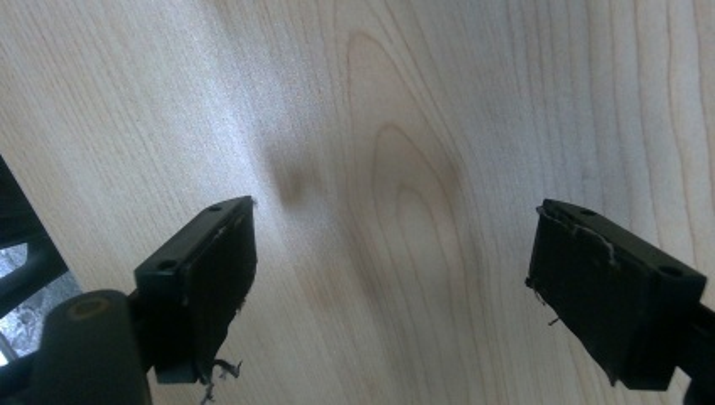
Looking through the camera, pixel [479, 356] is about one hundred forty-seven millimetres away.
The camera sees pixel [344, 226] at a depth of one hundred thirty-one millimetres.
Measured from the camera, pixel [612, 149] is one hundred twenty-four millimetres away.
